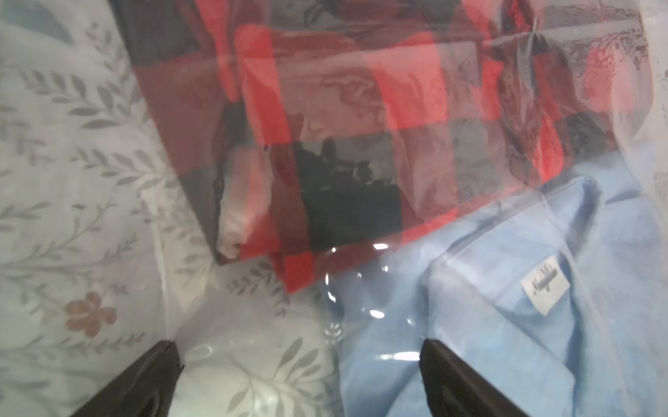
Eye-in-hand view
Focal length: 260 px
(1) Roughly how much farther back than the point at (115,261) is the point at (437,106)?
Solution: 0.047 meters
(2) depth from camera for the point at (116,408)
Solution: 0.059 meters
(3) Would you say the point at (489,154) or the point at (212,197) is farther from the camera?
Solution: The point at (489,154)
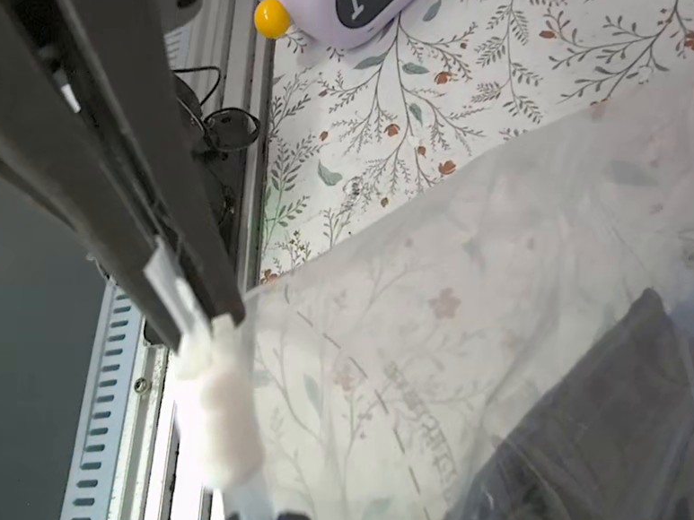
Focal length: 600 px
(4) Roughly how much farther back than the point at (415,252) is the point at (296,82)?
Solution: 0.111 meters
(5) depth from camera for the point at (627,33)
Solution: 0.450 meters
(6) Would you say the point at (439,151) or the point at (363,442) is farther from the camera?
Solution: The point at (439,151)
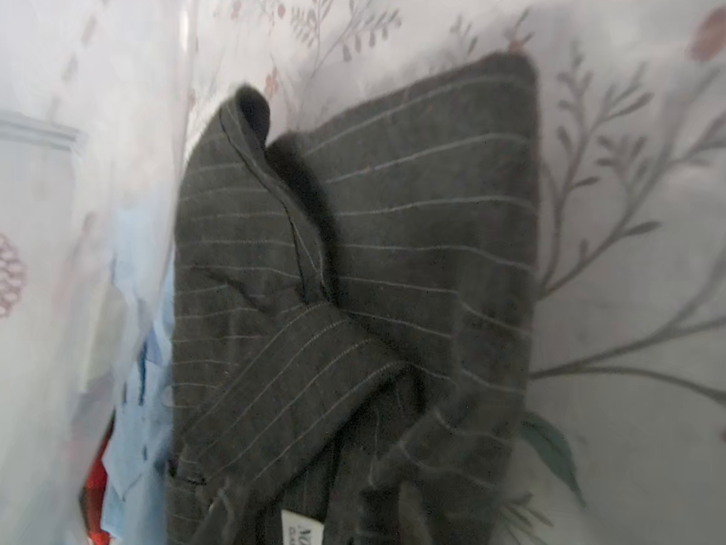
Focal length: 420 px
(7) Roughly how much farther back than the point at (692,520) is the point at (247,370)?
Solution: 0.087 meters
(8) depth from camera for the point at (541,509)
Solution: 0.116 meters
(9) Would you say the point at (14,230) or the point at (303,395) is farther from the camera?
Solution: The point at (14,230)
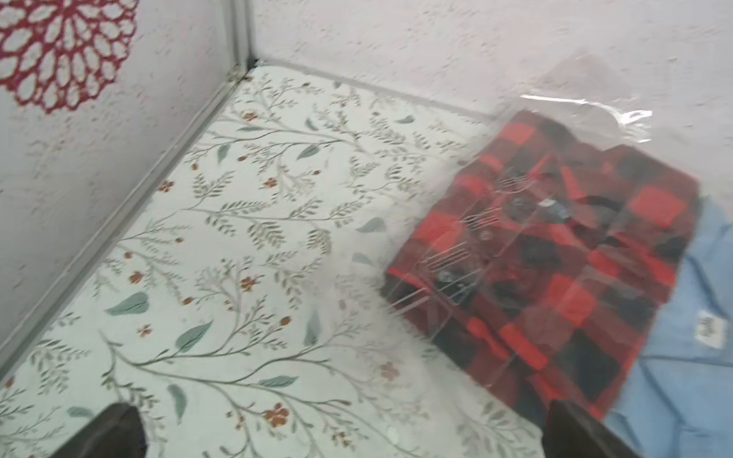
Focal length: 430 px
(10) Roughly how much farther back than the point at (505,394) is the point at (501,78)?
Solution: 0.186 meters
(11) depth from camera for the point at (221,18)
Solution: 0.538 meters
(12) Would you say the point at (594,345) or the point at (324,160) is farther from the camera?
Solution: The point at (324,160)
